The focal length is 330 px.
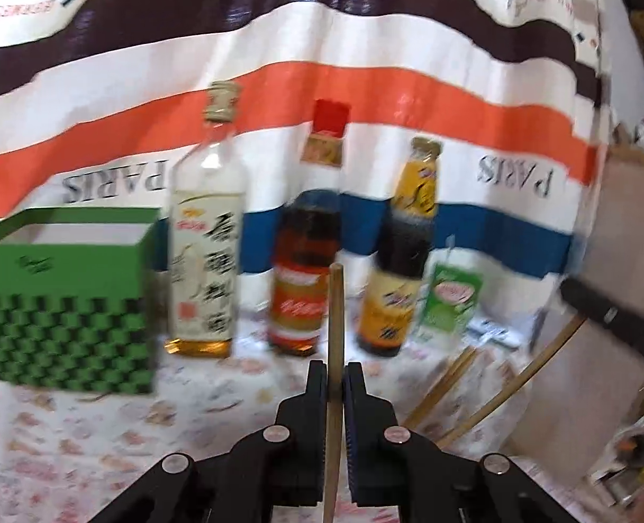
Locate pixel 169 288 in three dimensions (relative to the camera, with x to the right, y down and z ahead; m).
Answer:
(-0.137, 0.023, 0.268)

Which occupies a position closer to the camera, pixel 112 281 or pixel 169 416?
pixel 112 281

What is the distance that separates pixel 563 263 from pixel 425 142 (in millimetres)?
284

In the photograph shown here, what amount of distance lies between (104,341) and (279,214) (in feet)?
0.637

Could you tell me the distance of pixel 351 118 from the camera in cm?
31.8

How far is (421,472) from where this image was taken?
62 millimetres

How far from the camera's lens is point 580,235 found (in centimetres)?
35.4

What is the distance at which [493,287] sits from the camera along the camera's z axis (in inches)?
14.43

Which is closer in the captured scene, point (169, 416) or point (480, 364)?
point (169, 416)

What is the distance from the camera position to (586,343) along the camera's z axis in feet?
1.109

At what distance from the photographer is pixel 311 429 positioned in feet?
0.272

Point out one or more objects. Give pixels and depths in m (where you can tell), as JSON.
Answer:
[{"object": "wooden chopstick", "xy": [334, 336]}, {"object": "green checkered box", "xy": [68, 304], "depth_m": 0.184}]

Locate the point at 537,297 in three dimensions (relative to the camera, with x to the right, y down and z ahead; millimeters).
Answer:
(272, 41, 343)

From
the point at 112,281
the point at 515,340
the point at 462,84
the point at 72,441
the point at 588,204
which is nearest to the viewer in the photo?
the point at 112,281

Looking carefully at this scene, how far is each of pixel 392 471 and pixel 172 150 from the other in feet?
1.128

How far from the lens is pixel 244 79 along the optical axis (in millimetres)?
272

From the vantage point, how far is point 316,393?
0.330ft

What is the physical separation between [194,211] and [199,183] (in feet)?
0.076
